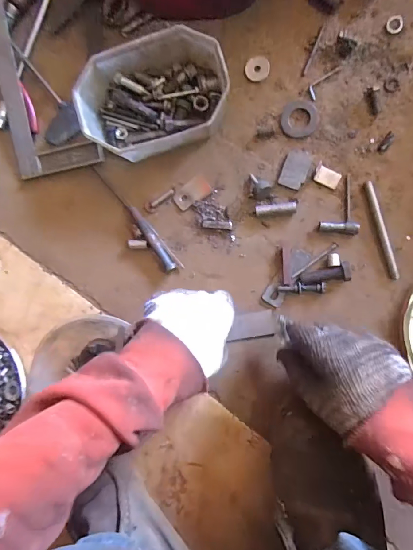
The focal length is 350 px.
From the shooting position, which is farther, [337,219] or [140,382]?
[337,219]

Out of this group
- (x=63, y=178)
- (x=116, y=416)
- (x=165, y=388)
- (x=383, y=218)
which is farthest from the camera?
(x=63, y=178)

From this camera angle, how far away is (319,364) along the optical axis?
1.124 feet

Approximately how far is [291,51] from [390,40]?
0.373 ft

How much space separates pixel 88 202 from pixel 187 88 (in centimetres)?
19.6

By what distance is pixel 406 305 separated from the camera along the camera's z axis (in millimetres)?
424

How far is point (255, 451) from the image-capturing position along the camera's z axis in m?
0.453

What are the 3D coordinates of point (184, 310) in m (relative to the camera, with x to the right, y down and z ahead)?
(-0.023, 0.037, 0.374)

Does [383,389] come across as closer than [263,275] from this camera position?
Yes

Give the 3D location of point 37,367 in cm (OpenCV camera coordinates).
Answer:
(-20.7, 11.3, 43.3)

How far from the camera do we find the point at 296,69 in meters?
0.441

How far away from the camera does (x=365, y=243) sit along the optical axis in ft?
1.445

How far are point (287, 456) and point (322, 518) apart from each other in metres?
0.071

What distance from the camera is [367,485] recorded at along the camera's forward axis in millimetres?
390

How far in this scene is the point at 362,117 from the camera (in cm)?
43.1

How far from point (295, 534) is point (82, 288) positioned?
1.265 ft

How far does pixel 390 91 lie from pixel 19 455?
1.722 ft

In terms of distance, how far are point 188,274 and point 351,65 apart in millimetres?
325

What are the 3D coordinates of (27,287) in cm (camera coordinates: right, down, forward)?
(-25.0, 1.8, 49.4)

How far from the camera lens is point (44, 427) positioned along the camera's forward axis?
0.877 ft

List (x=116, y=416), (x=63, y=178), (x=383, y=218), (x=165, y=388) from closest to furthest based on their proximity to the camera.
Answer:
(x=116, y=416)
(x=165, y=388)
(x=383, y=218)
(x=63, y=178)

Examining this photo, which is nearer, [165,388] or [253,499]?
[165,388]

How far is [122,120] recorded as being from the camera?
1.544ft
